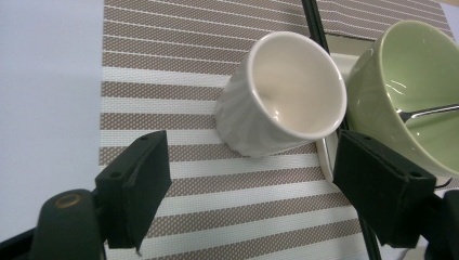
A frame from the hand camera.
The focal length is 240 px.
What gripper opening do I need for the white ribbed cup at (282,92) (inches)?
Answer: 2.3 in
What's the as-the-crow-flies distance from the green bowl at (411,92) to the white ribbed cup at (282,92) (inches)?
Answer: 5.7 in
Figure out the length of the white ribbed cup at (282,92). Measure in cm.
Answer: 8.2 cm
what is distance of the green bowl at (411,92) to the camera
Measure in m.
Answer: 0.223 m
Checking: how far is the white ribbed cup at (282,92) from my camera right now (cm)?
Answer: 17.5 cm
